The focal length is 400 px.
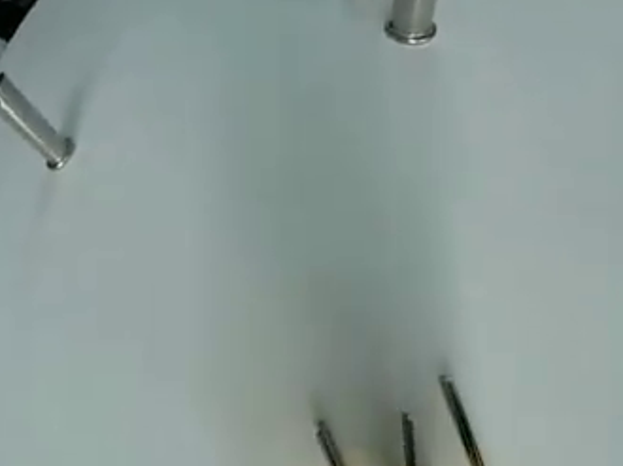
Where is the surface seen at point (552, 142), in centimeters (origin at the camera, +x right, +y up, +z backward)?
(10.2, 4.4, -15.1)

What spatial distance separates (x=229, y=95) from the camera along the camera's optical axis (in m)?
0.177

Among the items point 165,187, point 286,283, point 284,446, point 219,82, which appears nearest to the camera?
point 284,446

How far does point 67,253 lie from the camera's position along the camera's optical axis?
15.6 centimetres

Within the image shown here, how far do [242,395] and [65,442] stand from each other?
8.5 cm

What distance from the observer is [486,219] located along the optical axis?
0.139 metres

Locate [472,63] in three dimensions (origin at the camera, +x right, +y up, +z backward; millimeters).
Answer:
(73, 86, -172)

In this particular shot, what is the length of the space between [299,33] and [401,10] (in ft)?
0.172

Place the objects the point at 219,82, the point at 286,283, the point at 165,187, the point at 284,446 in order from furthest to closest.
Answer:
the point at 219,82
the point at 165,187
the point at 286,283
the point at 284,446

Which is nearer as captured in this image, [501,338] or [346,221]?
[501,338]

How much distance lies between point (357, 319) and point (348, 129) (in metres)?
0.078

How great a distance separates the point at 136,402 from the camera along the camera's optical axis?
5.03 inches

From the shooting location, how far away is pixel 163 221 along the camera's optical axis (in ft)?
0.506

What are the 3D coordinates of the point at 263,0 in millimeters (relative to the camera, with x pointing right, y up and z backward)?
(-35, 138, -208)

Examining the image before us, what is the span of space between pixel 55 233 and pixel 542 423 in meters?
0.218

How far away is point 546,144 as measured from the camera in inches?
5.92

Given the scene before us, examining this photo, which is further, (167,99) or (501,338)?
(167,99)

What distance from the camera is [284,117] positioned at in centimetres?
16.7

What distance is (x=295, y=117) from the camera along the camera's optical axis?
16.6 centimetres

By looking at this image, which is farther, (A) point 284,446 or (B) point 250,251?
(B) point 250,251

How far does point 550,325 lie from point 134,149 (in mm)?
189

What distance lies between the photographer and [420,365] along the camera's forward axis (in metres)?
0.121

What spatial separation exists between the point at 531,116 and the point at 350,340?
128mm
